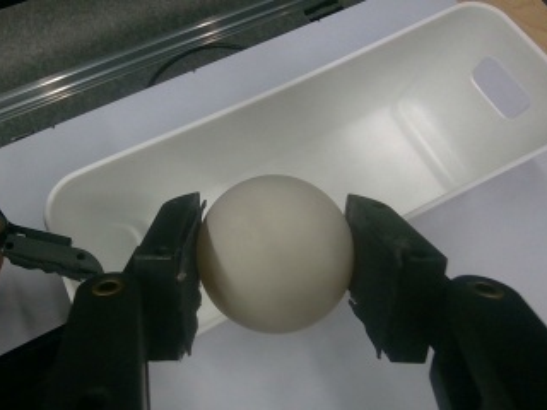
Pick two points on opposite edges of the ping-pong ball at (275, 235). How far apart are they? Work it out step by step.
Real size ~ 3.8 cm
Edges: (275, 176), (275, 332)
Size in the image = 332 - 176 = 156 px
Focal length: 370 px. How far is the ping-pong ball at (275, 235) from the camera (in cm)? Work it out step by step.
Distance = focal length * real size / size in the image = 370 * 3.8 / 156 = 9.0 cm
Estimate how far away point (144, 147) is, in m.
0.190
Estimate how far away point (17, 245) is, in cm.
14.5
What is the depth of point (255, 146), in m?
0.250
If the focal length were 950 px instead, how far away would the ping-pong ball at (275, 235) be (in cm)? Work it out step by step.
Distance = focal length * real size / size in the image = 950 * 3.8 / 156 = 23.1 cm
